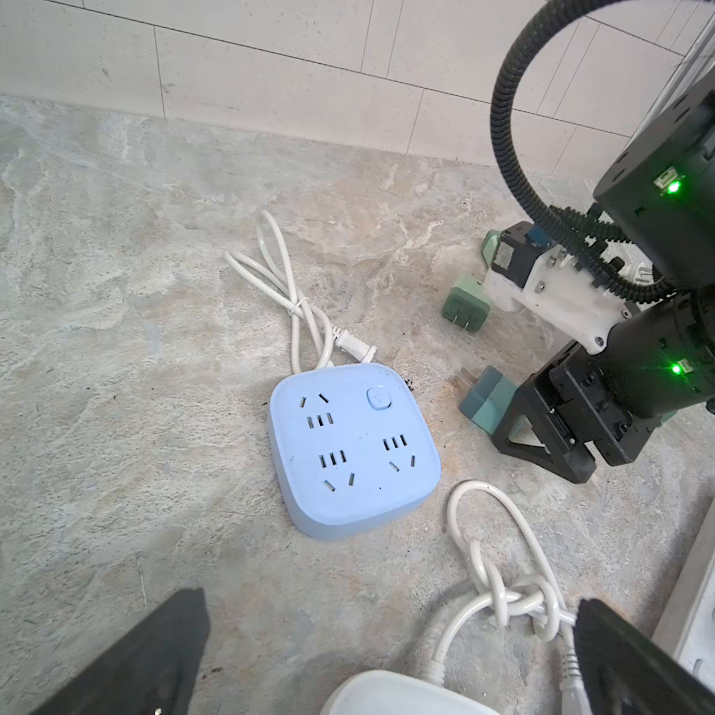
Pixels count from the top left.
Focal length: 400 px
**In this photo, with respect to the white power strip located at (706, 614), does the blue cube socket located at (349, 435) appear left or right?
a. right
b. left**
b.

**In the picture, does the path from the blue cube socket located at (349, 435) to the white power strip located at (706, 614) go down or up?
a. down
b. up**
a.

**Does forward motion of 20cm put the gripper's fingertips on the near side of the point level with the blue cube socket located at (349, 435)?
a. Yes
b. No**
b.

